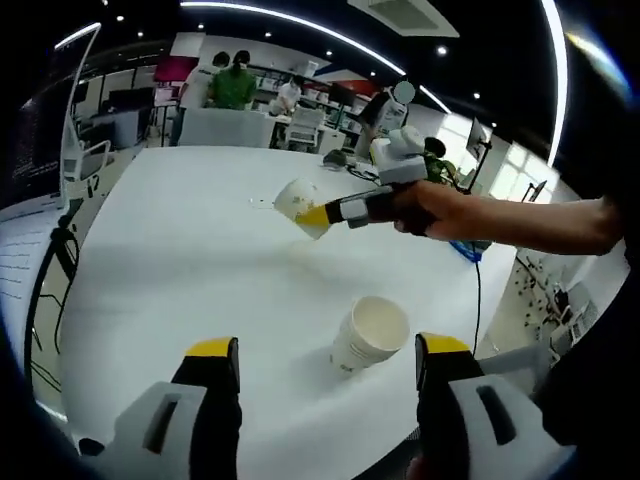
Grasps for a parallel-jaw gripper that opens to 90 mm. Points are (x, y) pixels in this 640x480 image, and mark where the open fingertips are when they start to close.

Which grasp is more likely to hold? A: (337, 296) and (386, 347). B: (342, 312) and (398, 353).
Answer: B

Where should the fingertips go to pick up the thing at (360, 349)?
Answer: [[342, 311], [395, 359]]

